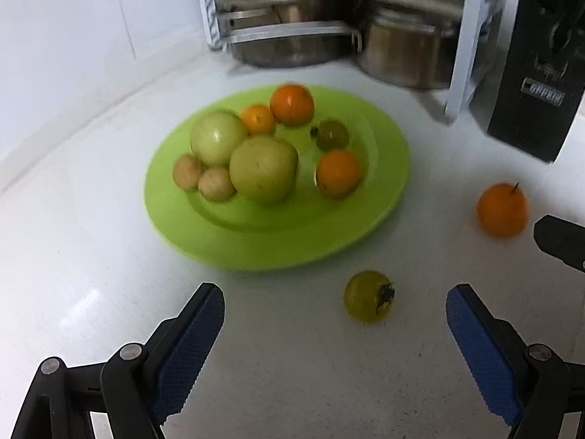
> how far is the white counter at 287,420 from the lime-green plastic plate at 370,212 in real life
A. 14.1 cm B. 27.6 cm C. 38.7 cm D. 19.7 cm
A.
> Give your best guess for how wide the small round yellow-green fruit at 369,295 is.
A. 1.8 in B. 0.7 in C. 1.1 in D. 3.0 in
C.
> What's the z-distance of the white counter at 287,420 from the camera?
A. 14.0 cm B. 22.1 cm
A.
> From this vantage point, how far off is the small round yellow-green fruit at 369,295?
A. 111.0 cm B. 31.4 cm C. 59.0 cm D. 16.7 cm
D.
